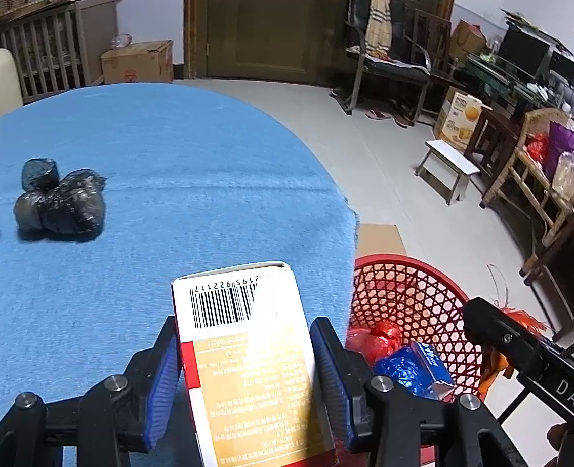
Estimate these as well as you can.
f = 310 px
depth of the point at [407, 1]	192.5 centimeters.
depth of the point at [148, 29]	191.2 centimeters.
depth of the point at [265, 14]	203.3 centimeters.
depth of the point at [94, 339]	20.6 centimeters.
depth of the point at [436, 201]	152.2 centimeters.
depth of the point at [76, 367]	18.5 centimeters.
